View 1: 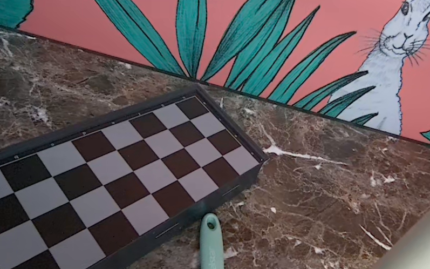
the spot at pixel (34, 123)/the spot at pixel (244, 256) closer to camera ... the spot at pixel (244, 256)
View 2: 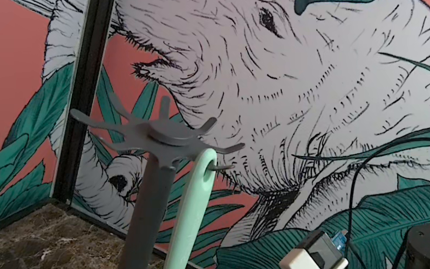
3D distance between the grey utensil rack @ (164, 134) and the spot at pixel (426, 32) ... 540 mm
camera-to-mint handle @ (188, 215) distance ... 220 mm
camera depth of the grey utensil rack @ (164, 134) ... 221 mm
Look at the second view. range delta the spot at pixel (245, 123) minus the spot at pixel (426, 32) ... 158 mm
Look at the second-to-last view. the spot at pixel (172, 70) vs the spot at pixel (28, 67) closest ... the spot at pixel (28, 67)
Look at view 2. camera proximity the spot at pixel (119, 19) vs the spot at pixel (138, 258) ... the spot at pixel (138, 258)
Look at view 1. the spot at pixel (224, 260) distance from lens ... 337 mm
